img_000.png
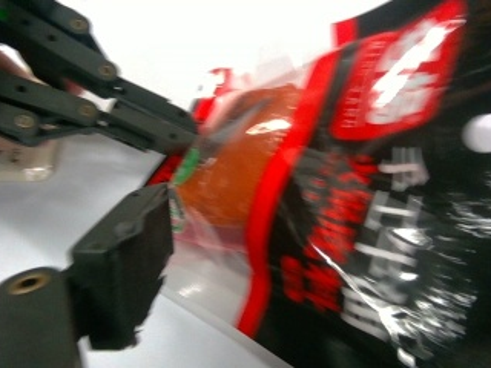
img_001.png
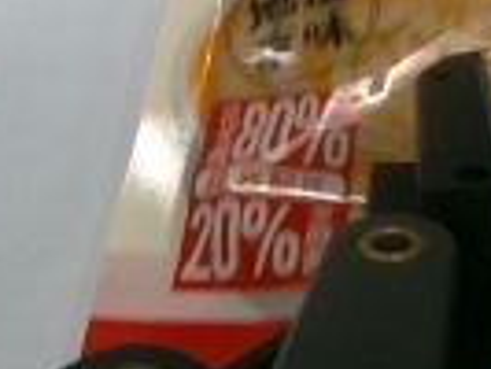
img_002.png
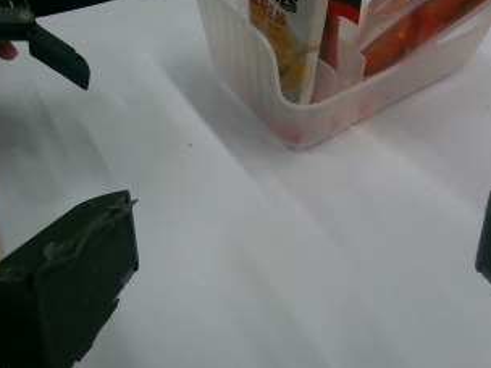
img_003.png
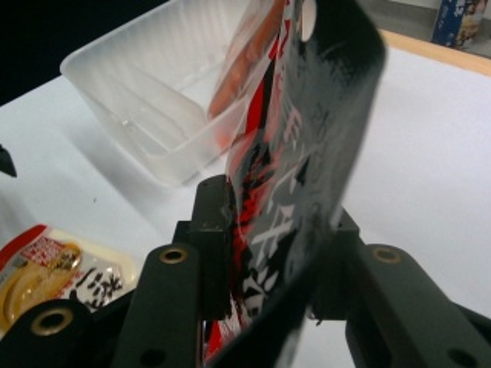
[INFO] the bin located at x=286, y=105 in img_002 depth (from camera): 0.221 m
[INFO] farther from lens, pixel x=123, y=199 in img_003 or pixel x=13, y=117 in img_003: Pixel x=13, y=117 in img_003
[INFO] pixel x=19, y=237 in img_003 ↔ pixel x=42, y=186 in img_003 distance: 0.063 m
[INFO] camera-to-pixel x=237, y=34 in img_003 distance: 0.382 m
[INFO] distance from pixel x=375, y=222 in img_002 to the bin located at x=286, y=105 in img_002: 0.095 m
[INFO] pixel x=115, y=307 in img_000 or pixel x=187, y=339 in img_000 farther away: Pixel x=187, y=339 in img_000
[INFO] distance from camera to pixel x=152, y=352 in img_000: 0.141 m
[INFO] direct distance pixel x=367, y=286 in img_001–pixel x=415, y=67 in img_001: 0.054 m
